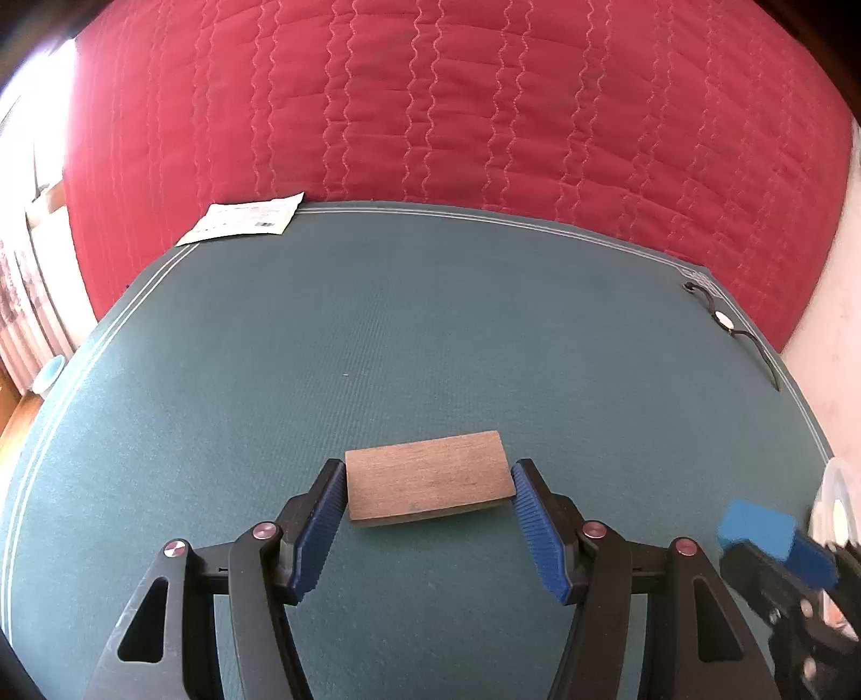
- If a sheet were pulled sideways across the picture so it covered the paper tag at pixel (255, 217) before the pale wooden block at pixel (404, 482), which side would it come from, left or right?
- left
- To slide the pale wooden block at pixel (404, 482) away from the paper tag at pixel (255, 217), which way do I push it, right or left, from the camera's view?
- right
